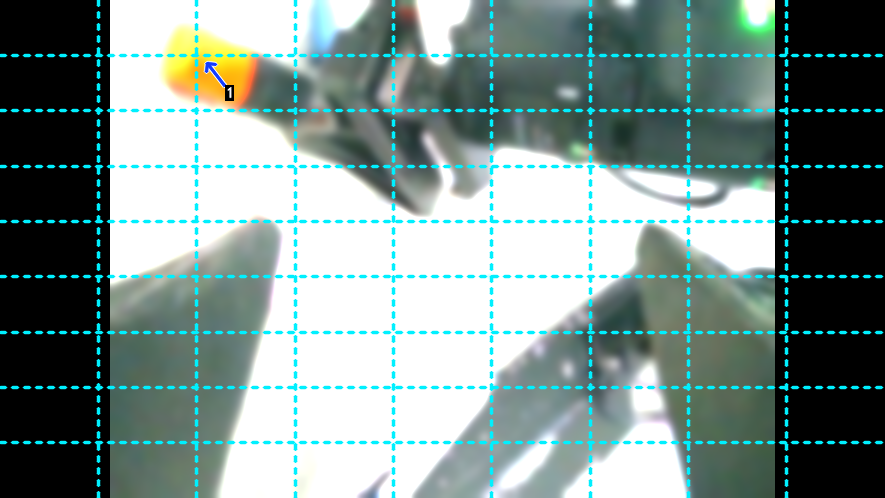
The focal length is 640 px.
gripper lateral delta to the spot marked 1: left: 4.4 inches
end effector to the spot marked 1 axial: 4.6 inches
